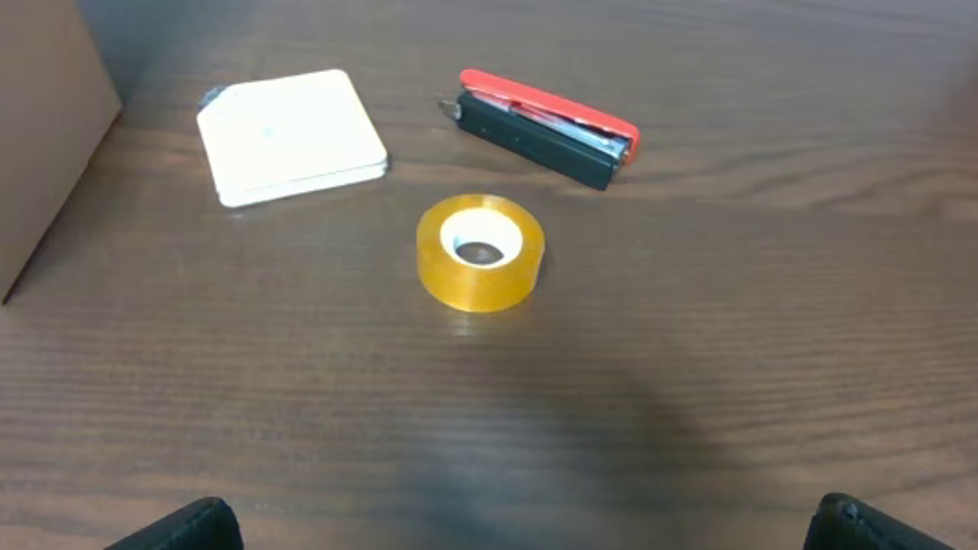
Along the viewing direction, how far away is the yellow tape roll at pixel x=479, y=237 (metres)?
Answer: 0.270 metres
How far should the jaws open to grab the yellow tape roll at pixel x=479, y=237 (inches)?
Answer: 2.1 inches
